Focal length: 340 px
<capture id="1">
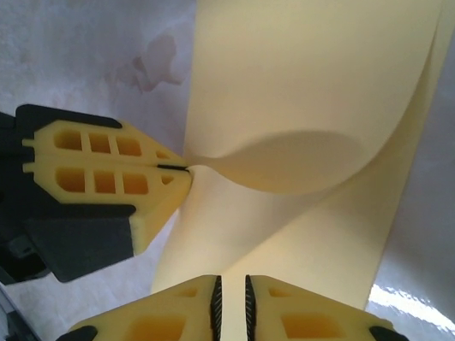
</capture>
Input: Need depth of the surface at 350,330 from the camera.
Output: That's 6.2 centimetres.
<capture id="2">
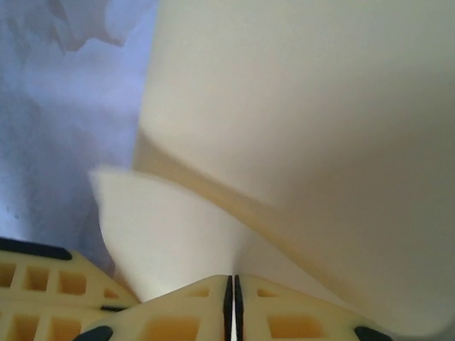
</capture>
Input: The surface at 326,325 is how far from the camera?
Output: That's 6.5 centimetres.
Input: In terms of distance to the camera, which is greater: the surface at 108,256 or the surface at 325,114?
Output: Probably the surface at 108,256.
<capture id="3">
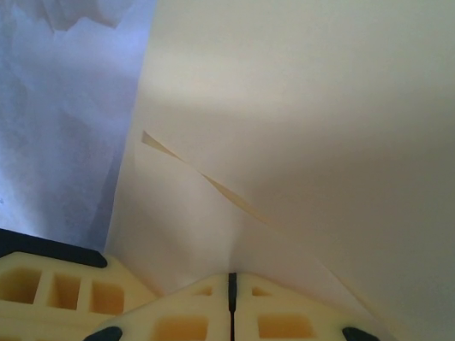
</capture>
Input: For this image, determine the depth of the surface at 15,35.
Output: It's about 13.4 centimetres away.
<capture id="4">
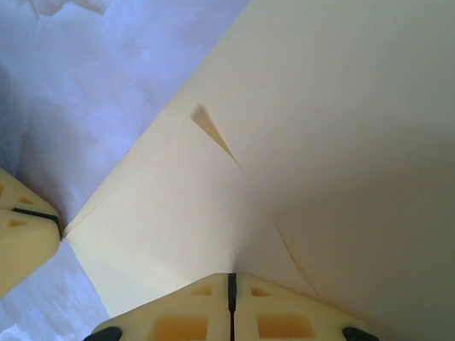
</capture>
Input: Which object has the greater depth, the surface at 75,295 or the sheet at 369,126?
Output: The surface at 75,295, it's more distant.
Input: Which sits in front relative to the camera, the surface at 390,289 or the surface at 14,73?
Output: That would be the surface at 390,289.
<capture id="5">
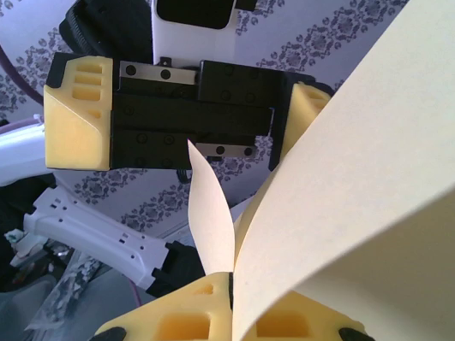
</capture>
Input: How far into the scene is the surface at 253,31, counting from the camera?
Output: The camera is 65.0 centimetres from the surface at 253,31.
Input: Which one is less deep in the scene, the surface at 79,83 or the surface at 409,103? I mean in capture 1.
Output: Should be the surface at 409,103.
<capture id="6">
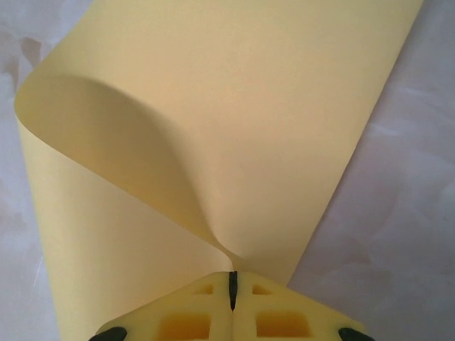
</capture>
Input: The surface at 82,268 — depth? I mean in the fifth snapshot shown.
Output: 82.1 centimetres.
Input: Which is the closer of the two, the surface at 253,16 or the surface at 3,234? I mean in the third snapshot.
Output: I'd say the surface at 253,16.
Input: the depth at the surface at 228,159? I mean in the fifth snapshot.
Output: The surface at 228,159 sits about 78.1 centimetres away.
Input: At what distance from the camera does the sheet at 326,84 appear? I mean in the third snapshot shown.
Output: That's 6.7 centimetres.
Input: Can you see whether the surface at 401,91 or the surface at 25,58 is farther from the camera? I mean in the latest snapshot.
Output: The surface at 25,58 is the more distant one.
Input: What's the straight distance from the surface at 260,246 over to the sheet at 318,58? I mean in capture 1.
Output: Just about 7.6 centimetres.
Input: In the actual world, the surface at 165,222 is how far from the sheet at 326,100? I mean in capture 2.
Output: My estimate is 6.3 centimetres.
